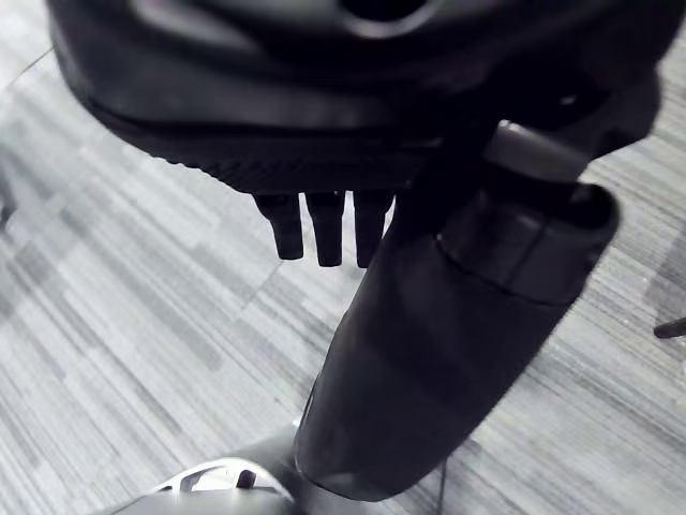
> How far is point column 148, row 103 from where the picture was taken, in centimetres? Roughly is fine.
about 4 centimetres
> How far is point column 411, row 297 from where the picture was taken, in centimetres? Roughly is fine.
about 7 centimetres
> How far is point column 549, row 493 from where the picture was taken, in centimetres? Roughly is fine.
about 51 centimetres
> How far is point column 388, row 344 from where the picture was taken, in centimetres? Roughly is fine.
about 8 centimetres
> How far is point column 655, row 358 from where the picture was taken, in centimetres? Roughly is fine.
about 55 centimetres
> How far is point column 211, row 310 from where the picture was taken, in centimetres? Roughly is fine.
about 62 centimetres
